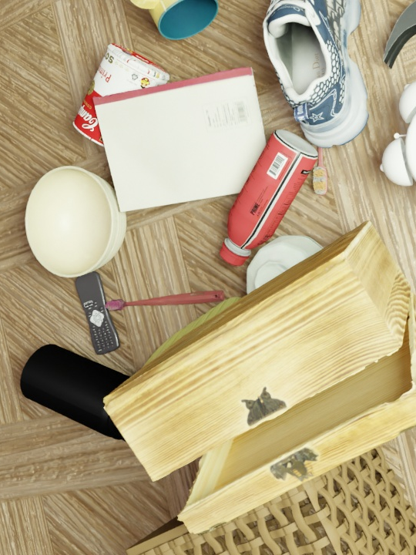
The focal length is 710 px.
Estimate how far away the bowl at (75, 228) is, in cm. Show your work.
Opposite edges: (73, 166), (73, 278)
Physical size across the line of sight ≈ 15.6 cm
Size in pixels = 278 − 166 = 112 px
Depth = focal length × physical size ÷ size in pixels = 710 × 15.6 ÷ 112 = 98.9 cm
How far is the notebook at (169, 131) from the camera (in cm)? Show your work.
Opposite edges: (105, 154), (263, 121)
Physical size across the line of sight ≈ 20.5 cm
Size in pixels = √((263 − 105)² + (154 − 121)²) = 161 px
Depth = focal length × physical size ÷ size in pixels = 710 × 20.5 ÷ 161 = 90.4 cm
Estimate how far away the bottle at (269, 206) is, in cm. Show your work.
Opposite edges: (300, 137), (230, 264)
Physical size across the line of sight ≈ 18.0 cm
Size in pixels = √((300 − 230)² + (264 − 137)²) = 145 px
Depth = focal length × physical size ÷ size in pixels = 710 × 18.0 ÷ 145 = 88.1 cm
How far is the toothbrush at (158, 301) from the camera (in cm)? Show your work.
Opposite edges: (105, 305), (225, 296)
Physical size across the line of sight ≈ 16.6 cm
Size in pixels = √((225 − 105)² + (305 − 296)²) = 120 px
Depth = focal length × physical size ÷ size in pixels = 710 × 16.6 ÷ 120 = 98.2 cm
